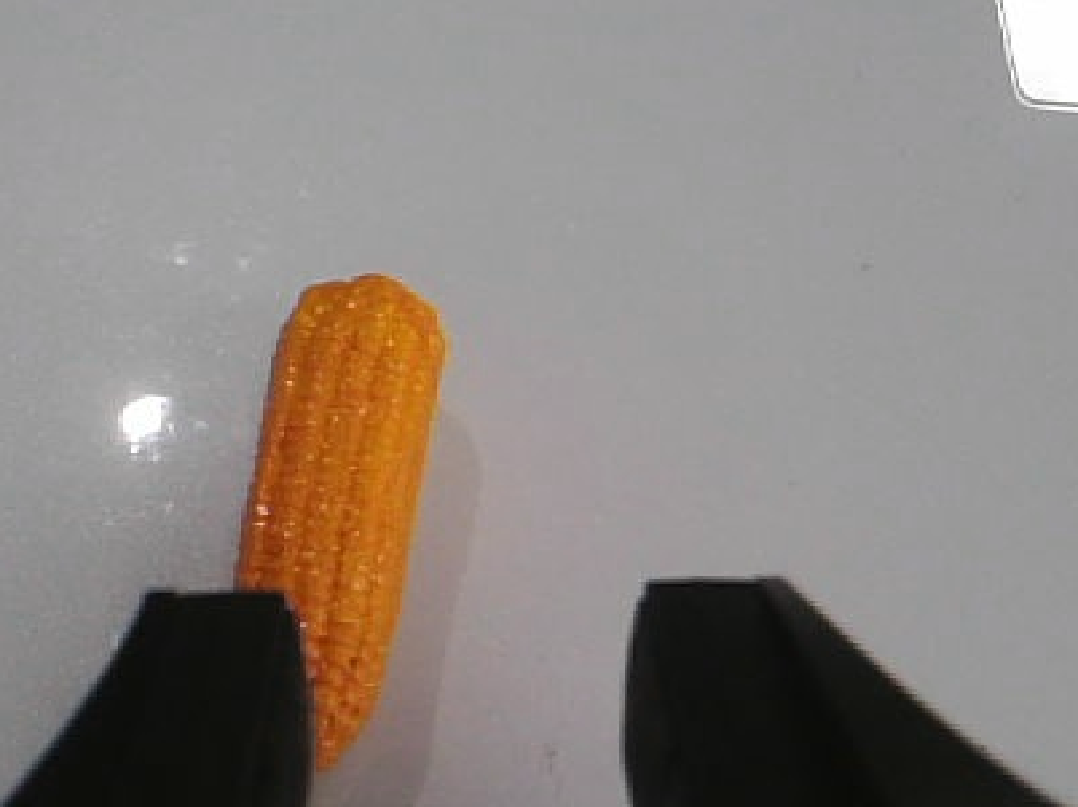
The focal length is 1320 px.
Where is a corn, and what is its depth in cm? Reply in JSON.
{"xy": [357, 363], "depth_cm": 34.7}
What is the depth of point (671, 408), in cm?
39.0
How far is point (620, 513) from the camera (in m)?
0.371
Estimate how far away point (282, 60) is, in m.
0.472
